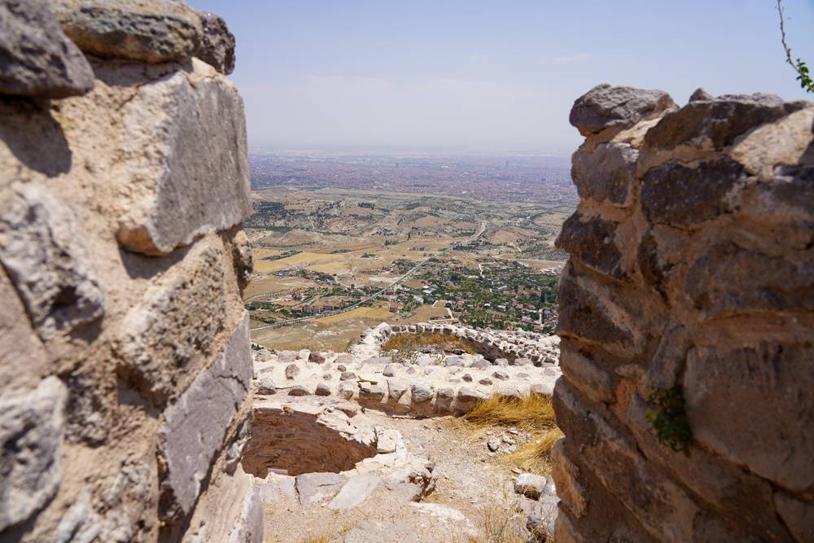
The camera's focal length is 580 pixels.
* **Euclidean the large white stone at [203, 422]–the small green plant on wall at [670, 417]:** 1.1 metres
